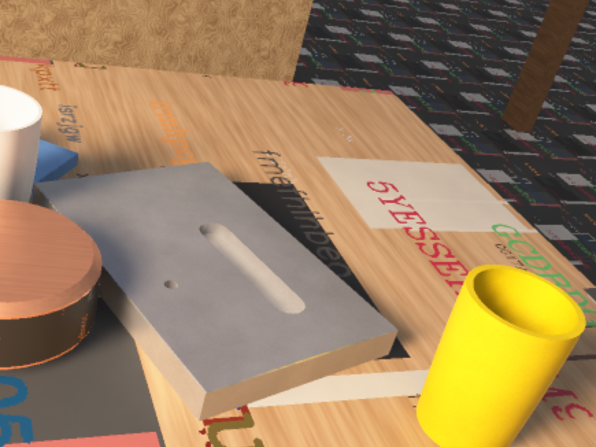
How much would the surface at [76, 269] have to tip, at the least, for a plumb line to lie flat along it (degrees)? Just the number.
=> 90
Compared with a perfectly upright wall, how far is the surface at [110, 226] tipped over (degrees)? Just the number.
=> 90
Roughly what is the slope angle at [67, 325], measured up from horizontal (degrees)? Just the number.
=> 90
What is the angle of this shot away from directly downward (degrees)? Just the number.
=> 61
